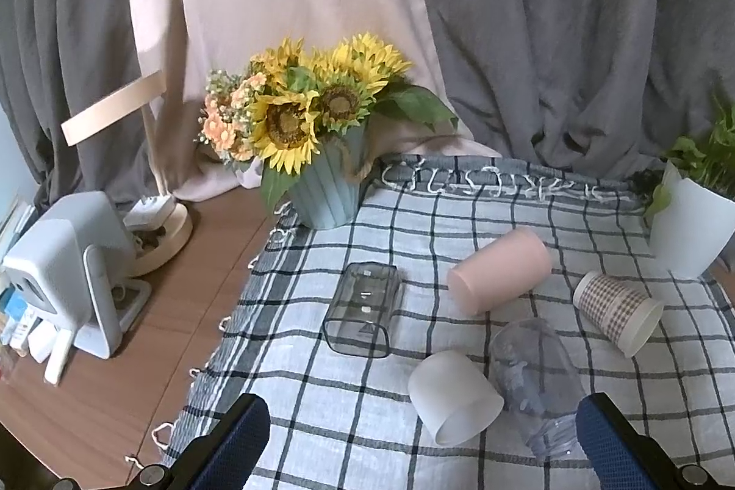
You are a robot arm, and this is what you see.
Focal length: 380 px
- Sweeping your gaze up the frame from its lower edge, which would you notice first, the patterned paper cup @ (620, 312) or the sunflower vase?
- the patterned paper cup
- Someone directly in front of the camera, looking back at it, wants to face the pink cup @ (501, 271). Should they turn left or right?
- left
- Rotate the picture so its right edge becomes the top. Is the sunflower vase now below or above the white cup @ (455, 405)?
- below
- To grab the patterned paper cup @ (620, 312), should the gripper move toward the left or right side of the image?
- right
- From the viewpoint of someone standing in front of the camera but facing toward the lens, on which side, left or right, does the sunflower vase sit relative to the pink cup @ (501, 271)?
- right
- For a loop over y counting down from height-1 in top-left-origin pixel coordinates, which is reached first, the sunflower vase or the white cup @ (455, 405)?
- the white cup
